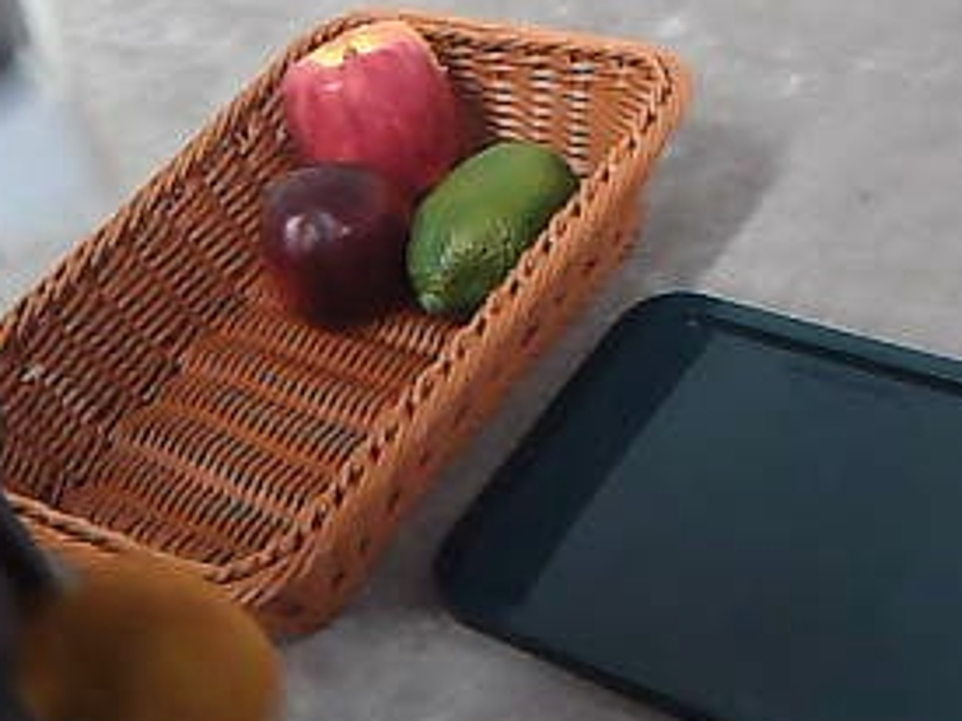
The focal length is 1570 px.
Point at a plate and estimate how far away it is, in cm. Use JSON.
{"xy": [914, 561], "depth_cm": 49.6}
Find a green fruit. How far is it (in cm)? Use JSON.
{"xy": [487, 218], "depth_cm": 58.0}
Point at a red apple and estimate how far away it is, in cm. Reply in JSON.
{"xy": [372, 99], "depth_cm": 62.3}
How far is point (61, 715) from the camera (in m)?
0.30
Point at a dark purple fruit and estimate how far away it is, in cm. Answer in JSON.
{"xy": [327, 232], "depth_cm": 59.0}
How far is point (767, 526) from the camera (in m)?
0.52
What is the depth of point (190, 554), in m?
0.56
